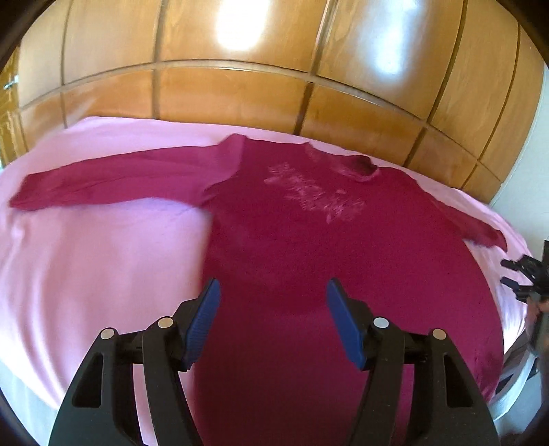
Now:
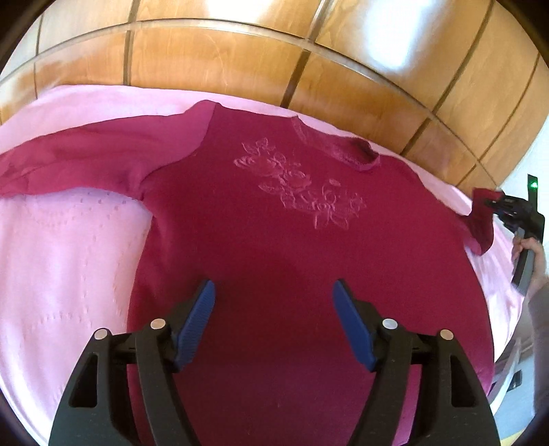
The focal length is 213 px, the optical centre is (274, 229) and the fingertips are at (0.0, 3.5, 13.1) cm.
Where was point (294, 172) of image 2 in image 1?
[310, 186]
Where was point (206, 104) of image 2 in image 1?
[236, 137]
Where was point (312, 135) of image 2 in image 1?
[322, 157]
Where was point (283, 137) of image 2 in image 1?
[299, 160]
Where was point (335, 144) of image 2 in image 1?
[341, 163]
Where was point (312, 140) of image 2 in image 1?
[322, 161]
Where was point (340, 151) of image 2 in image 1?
[345, 168]
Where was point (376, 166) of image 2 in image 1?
[376, 177]
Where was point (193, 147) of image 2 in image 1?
[232, 171]
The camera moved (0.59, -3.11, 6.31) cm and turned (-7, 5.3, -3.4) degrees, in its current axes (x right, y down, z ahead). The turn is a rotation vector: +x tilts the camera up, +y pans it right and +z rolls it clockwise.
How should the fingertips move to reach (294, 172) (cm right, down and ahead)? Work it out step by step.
Match in image 1: (310, 186)
Lens distortion: too large to triangulate
Depth by eye ~ 20.6 cm
Right of the camera = (x - centre x) * depth / focal length = (294 - 274) * 20.6 / 213 = 1.9 cm
Down from the camera = (y - centre y) * depth / focal length = (172 - 229) * 20.6 / 213 = -5.5 cm
From the fingertips = (right, down, depth) - fingertips = (1.9, -5.5, 20.6) - (0.0, 3.5, 13.1) = (1.9, -9.0, 7.5) cm
Between the fingers? no
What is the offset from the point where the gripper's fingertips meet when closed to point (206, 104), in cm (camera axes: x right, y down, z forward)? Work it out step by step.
Match in image 1: (236, 137)
Lens distortion: too large to triangulate
Depth by eye ~ 22.4 cm
Right of the camera ~ -8.6 cm
Down from the camera ~ -15.8 cm
From the fingertips = (right, down, depth) - fingertips = (-8.6, -15.8, 22.4) - (0.0, 3.5, 13.1) = (-8.6, -19.3, 9.3) cm
Between the fingers? no
